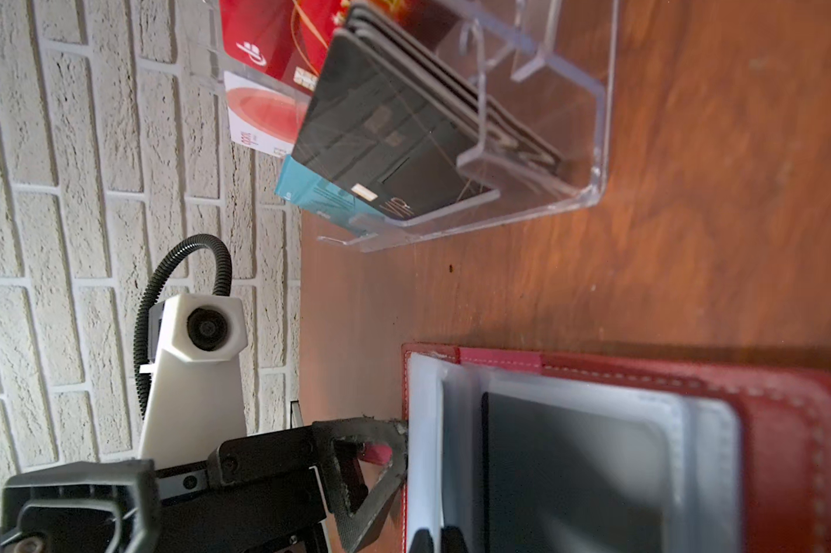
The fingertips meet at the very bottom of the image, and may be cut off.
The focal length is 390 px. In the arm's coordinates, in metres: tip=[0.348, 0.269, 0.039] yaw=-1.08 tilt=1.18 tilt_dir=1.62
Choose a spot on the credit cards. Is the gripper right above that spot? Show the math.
Credit cards: pixel (572, 530)
Going straight down, the gripper lands at: (522, 523)
Error right in the image ≈ 0.016 m
Error up in the image ≈ 0.006 m
Image right, in the arm's axes = (cos(yaw), sin(yaw)) = (cos(-1.08), sin(-1.08)) = (0.471, -0.882)
Image up, in the arm's axes = (-sin(yaw), cos(yaw)) = (0.882, 0.471)
Move = error right × image right + error up × image up = 0.016 × (0.471, -0.882) + 0.006 × (0.882, 0.471) = (0.013, -0.011) m
Target = tip + move = (0.348, 0.269) + (0.013, -0.011) = (0.361, 0.258) m
Distance to move = √(0.013² + (-0.011)²) = 0.017 m
Lined up (within 0.02 m)? 0.017 < 0.02, so yes
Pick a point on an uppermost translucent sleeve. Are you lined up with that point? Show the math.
Uppermost translucent sleeve: pixel (588, 498)
Going straight down, the gripper lands at: (522, 523)
Error right in the image ≈ 0.021 m
Error up in the image ≈ 0.015 m
Image right, in the arm's axes = (cos(yaw), sin(yaw)) = (cos(-1.08), sin(-1.08)) = (0.471, -0.882)
Image up, in the arm's axes = (-sin(yaw), cos(yaw)) = (0.882, 0.471)
Move = error right × image right + error up × image up = 0.021 × (0.471, -0.882) + 0.015 × (0.882, 0.471) = (0.023, -0.011) m
Target = tip + move = (0.348, 0.269) + (0.023, -0.011) = (0.371, 0.258) m
Distance to move = √(0.023² + (-0.011)²) = 0.025 m
Lined up (within 0.02 m)? 0.025 ≥ 0.02, so no
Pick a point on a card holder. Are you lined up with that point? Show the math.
Card holder: pixel (796, 469)
Going straight down, the gripper lands at: (522, 523)
Error right in the image ≈ 0.055 m
Error up in the image ≈ 0.033 m
Image right, in the arm's axes = (cos(yaw), sin(yaw)) = (cos(-1.08), sin(-1.08)) = (0.471, -0.882)
Image up, in the arm's axes = (-sin(yaw), cos(yaw)) = (0.882, 0.471)
Move = error right × image right + error up × image up = 0.055 × (0.471, -0.882) + 0.033 × (0.882, 0.471) = (0.055, -0.033) m
Target = tip + move = (0.348, 0.269) + (0.055, -0.033) = (0.403, 0.236) m
Distance to move = √(0.055² + (-0.033)²) = 0.064 m
Lined up (within 0.02 m)? 0.064 ≥ 0.02, so no
